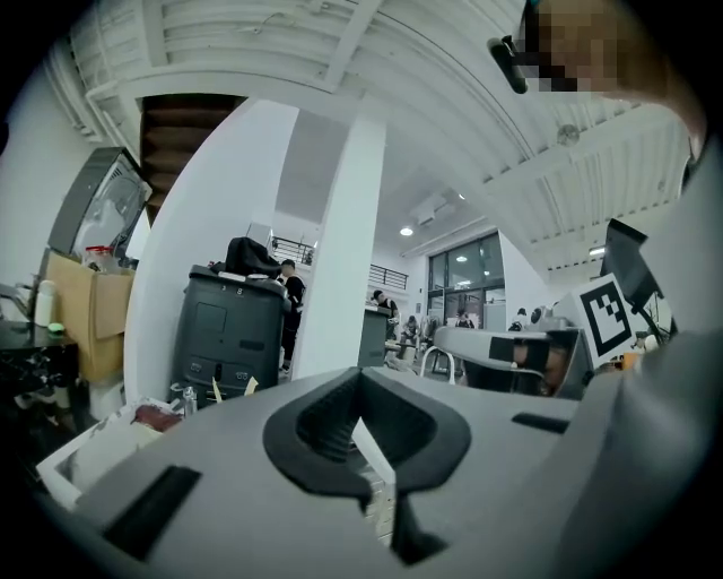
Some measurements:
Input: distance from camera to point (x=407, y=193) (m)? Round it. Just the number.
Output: 4.54
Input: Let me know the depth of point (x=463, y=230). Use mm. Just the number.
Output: 5512
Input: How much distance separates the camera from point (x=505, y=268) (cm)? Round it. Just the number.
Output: 423
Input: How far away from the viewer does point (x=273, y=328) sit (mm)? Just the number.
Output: 805
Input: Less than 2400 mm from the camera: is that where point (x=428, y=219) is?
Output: No.
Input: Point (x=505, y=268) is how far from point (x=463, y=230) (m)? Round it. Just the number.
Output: 2.09
